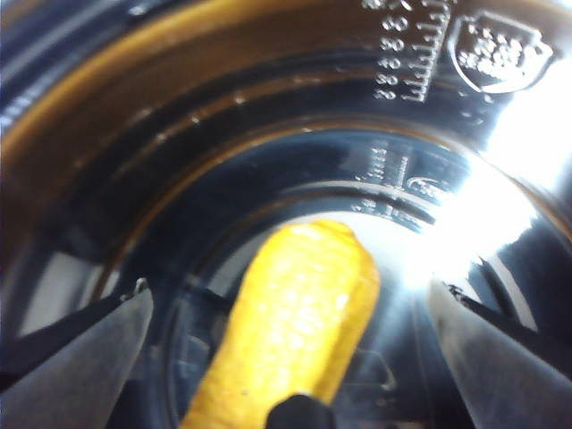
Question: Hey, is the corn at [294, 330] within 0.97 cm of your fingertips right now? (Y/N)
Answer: N

